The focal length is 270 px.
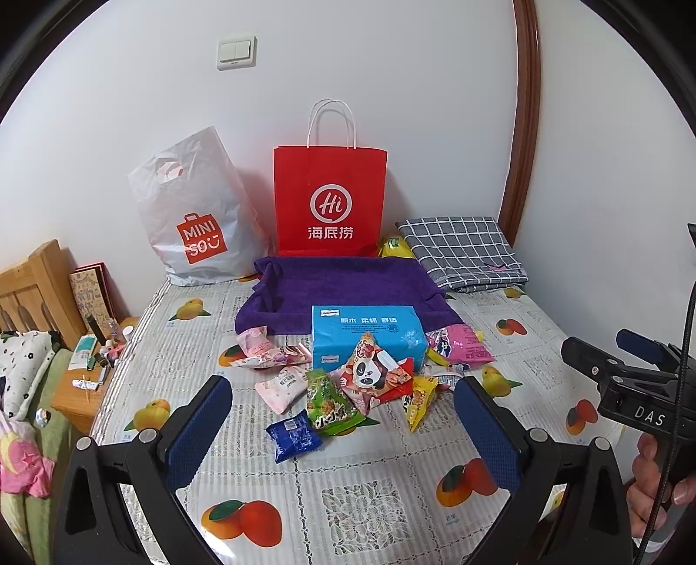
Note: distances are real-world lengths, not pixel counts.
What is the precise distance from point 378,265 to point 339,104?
1.282 ft

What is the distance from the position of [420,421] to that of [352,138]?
0.587m

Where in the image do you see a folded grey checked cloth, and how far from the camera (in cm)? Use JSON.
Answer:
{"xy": [461, 252], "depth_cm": 62.6}

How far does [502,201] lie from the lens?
0.702 meters

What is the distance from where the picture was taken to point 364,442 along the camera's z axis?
27.2cm

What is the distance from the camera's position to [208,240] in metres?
0.469

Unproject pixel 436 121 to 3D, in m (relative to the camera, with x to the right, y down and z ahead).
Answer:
(0.236, -0.460, 0.538)

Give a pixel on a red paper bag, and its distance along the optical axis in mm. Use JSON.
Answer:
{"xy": [331, 200], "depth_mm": 509}

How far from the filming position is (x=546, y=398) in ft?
1.022

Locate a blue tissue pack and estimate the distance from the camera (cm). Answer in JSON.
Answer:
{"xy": [339, 336], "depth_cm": 33.8}

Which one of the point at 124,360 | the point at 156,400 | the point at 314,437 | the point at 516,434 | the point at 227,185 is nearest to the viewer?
the point at 516,434

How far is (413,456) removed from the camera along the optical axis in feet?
0.845

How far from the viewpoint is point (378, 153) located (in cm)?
47.0

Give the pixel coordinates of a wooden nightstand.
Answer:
(71, 399)

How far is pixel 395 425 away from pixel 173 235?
1.690 ft

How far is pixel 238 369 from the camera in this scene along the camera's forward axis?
349 mm

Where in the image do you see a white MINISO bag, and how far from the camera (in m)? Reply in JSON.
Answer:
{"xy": [192, 217], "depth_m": 0.430}

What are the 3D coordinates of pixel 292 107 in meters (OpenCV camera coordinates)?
(-0.114, -0.433, 0.471)

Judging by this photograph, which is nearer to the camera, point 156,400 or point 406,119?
point 156,400

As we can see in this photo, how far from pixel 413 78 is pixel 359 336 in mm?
616

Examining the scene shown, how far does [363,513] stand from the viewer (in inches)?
8.01

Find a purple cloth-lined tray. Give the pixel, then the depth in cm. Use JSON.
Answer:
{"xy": [344, 283], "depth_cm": 54.8}

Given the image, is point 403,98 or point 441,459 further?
point 403,98
